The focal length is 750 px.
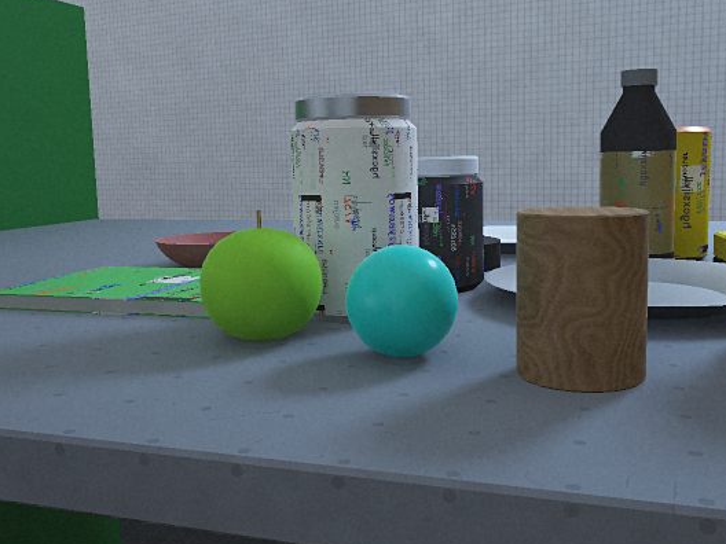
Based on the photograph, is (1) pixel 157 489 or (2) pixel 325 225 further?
(2) pixel 325 225

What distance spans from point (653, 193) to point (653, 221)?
2.4 cm

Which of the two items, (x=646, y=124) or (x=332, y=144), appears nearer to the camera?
(x=332, y=144)

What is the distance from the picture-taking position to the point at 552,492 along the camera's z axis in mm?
227

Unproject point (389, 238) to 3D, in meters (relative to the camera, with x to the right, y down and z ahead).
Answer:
(0.016, -0.020, 0.456)

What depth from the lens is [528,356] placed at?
332 mm

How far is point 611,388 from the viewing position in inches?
12.47

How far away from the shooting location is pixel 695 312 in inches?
17.47

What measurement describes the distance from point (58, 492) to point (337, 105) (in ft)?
0.850

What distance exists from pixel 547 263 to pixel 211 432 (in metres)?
0.153

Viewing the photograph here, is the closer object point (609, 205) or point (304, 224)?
point (304, 224)

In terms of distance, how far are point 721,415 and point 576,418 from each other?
5.5 cm

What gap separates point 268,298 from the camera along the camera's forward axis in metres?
0.394

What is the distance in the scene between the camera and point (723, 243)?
0.635 metres

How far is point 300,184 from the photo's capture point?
1.519ft

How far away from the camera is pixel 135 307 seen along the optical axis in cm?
50.8

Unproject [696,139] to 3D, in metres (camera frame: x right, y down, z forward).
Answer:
(0.297, -0.118, 0.665)
